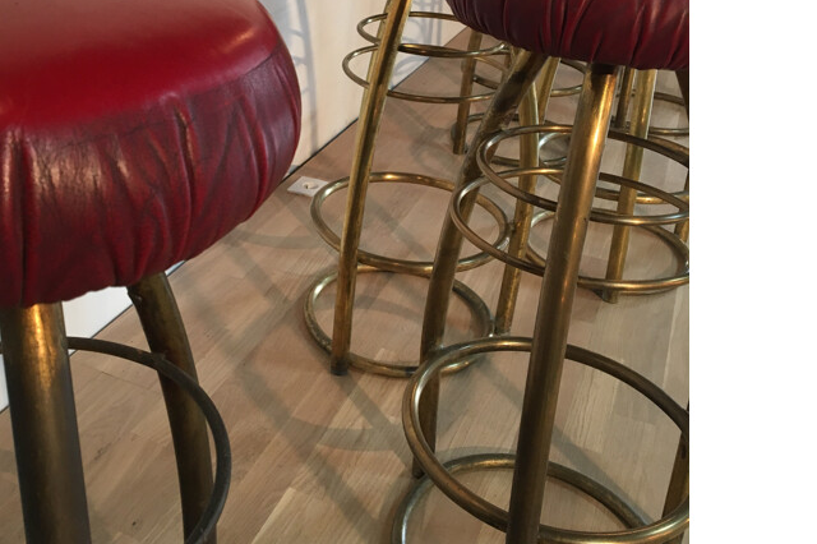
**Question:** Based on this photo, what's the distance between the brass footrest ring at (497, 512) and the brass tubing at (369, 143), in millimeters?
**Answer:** Somewhere around 645 mm.

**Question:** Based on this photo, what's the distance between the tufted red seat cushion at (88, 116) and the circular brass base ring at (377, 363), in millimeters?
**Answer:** Somewhere around 1154 mm.

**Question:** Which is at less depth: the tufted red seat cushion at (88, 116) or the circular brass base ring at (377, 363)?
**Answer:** The tufted red seat cushion is closest.

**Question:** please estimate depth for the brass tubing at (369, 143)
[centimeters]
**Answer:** Its depth is about 209.0 cm.

